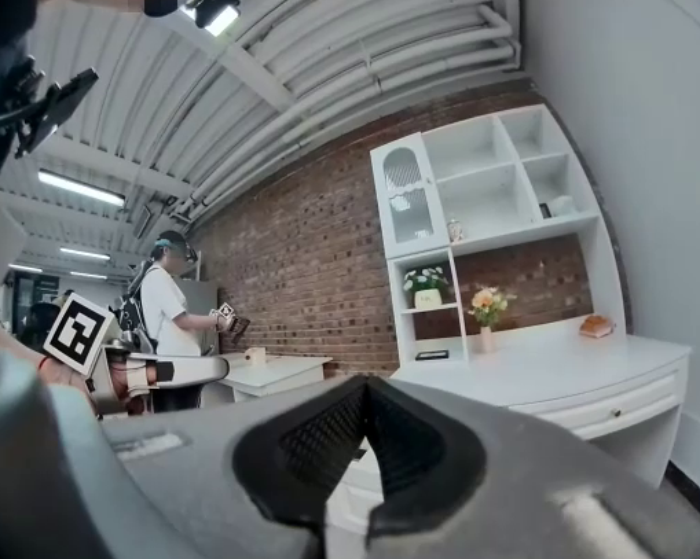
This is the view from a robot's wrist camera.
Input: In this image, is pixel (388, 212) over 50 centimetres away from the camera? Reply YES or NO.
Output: YES
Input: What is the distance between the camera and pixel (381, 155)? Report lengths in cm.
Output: Pixel (381, 155) sits about 103.2 centimetres away.
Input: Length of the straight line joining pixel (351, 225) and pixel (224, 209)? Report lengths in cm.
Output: Best guess: 203.3 centimetres.
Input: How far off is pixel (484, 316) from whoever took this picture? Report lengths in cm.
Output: Pixel (484, 316) sits about 77.5 centimetres away.
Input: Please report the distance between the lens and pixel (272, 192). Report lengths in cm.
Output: Approximately 197.0 centimetres.
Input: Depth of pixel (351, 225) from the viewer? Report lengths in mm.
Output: The depth is 1463 millimetres.
